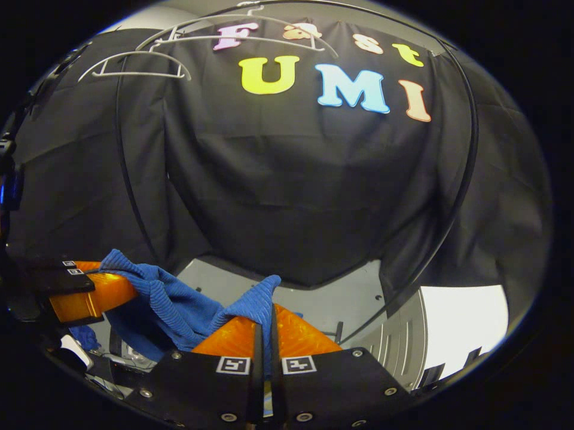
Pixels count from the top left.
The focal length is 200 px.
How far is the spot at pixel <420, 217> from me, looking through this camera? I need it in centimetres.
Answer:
102.3
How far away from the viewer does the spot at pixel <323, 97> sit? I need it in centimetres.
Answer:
75.1
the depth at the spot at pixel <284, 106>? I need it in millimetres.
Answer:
783
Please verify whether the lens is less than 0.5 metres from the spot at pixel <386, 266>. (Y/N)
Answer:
N
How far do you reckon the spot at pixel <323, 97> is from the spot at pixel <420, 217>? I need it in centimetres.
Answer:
97.5
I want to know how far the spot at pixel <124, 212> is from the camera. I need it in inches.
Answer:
27.7
